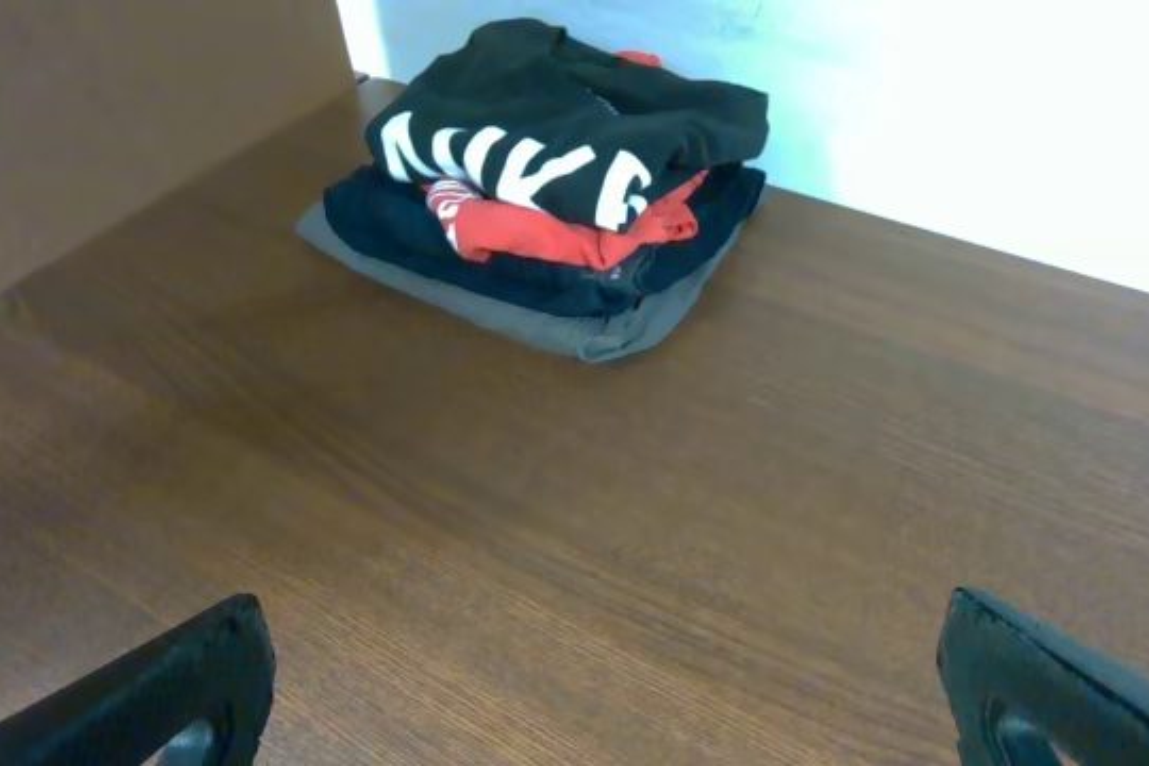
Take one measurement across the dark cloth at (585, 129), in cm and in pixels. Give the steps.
Actual size ≈ 23.5 cm
Endpoints: (410, 86), (724, 163)
Apparent size = √((724 − 410)² + (163 − 86)²) = 323 px
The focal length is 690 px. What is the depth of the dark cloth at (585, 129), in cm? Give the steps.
Distance = focal length × actual size / apparent size = 690 × 23.5 / 323 = 50.2 cm
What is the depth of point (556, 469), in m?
0.401
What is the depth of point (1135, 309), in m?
0.504
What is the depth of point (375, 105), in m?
0.702
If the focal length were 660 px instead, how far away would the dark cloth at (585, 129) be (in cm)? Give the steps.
Distance = focal length × actual size / apparent size = 660 × 23.5 / 323 = 48.0 cm
